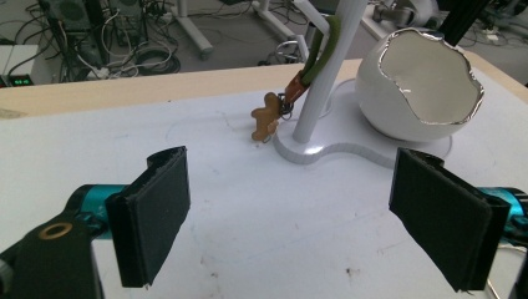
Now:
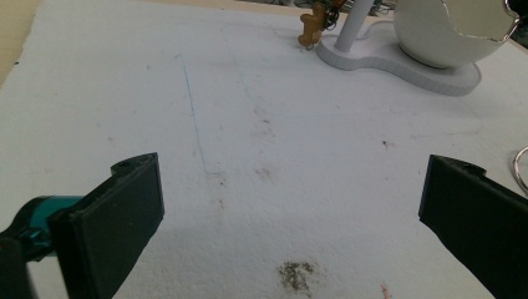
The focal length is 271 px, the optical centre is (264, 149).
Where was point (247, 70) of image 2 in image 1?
[194, 194]
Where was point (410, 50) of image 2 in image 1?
[375, 126]
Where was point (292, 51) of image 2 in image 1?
[246, 149]
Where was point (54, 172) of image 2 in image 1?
out of view
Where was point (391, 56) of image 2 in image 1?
[356, 136]
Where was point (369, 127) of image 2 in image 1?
[331, 249]
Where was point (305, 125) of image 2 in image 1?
[259, 266]
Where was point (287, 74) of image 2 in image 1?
[240, 188]
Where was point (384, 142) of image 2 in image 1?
[347, 269]
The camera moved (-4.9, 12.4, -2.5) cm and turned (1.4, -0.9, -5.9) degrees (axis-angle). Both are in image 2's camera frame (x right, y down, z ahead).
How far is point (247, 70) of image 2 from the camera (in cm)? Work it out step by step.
In image 1: (194, 194)
Lens distortion: small
With the camera's turn undone = (194, 194) rotated by (-1.4, 0.9, 5.9) degrees = (194, 193)
Shift in y = 193 - 70 = 123 px
Pixels from centre = 193 - 149 = 44 px
Depth = (focal length · move down - pixels from centre · move ahead) / shift = (271 · 12.4 - 44 · (-2.5)) / 123 = (3360.4 - (-110)) / 123 = 3470.4 / 123 = 28.2 cm
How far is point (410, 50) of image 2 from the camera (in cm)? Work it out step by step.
In image 1: (375, 126)
Lens distortion: small
With the camera's turn undone = (375, 126) rotated by (-1.4, 0.9, 5.9) degrees = (381, 144)
Shift in y = 144 - 50 = 94 px
Pixels from centre = 144 - 149 = -5 px
Depth = (focal length · move down - pixels from centre · move ahead) / shift = (271 · 12.4 - (-5) · (-2.5)) / 94 = (3360.4 - 12.5) / 94 = 3347.9 / 94 = 35.6 cm
